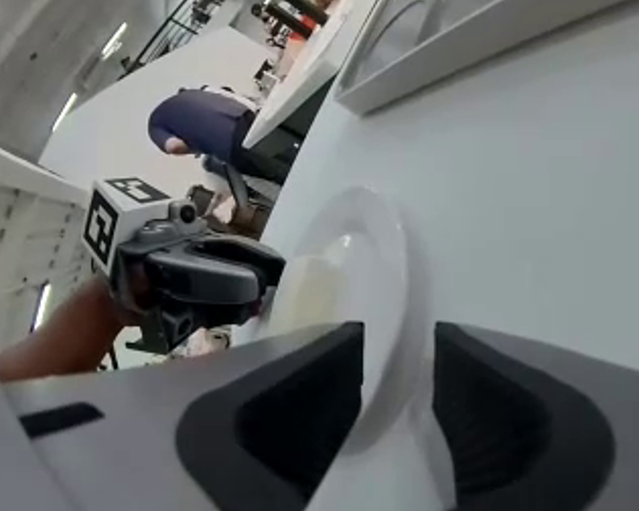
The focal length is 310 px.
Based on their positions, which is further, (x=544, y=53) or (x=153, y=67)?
(x=153, y=67)

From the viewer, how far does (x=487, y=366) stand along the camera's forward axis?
74mm

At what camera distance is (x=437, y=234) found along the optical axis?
135 millimetres

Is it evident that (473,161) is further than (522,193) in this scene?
Yes

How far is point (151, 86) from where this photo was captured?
13.025ft

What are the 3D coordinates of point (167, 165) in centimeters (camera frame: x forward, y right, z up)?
(380.4, -201.1, 107.0)

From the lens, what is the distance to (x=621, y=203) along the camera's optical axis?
0.201 ft

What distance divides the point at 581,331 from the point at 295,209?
30.9cm

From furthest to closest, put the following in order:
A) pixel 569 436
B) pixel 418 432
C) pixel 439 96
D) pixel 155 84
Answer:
pixel 155 84
pixel 439 96
pixel 418 432
pixel 569 436

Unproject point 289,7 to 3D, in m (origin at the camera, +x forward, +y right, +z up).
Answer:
(0.760, -0.135, 0.751)

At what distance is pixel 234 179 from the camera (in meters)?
2.282

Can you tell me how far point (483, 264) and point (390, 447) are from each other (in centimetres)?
8.7

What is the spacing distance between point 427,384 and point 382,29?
1.011 ft

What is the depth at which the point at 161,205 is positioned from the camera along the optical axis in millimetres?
293

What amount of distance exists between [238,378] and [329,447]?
0.044 m

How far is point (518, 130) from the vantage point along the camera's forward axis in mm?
101

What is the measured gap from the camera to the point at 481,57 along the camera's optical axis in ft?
0.402

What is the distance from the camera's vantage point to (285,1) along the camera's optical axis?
0.682 metres

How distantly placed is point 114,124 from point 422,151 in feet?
16.214

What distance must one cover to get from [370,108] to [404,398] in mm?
212

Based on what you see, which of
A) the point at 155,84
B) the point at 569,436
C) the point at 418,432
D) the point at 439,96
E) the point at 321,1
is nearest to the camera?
the point at 569,436

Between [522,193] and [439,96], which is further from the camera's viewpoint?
[439,96]

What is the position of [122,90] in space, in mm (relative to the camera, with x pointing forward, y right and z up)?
(3878, -3040, 2203)
